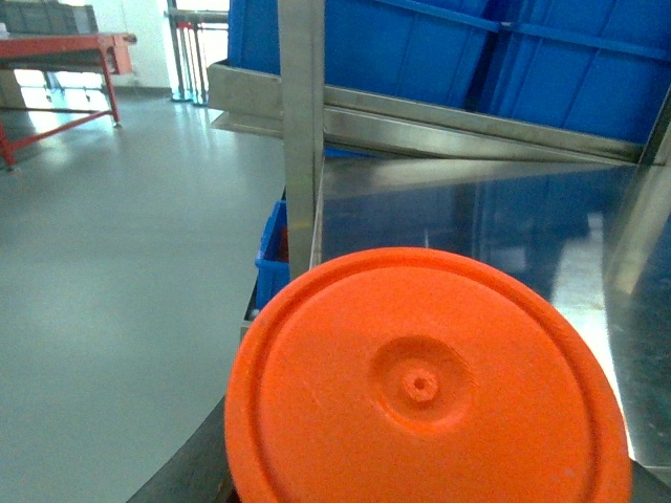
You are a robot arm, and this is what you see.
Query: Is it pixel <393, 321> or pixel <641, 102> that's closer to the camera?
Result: Pixel <393, 321>
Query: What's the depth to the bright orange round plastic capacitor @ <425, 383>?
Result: 0.067m
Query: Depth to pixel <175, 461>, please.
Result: 0.070m
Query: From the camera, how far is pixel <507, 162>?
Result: 0.697m
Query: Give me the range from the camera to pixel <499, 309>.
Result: 0.069m
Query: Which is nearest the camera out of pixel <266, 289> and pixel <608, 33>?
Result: Pixel <608, 33>
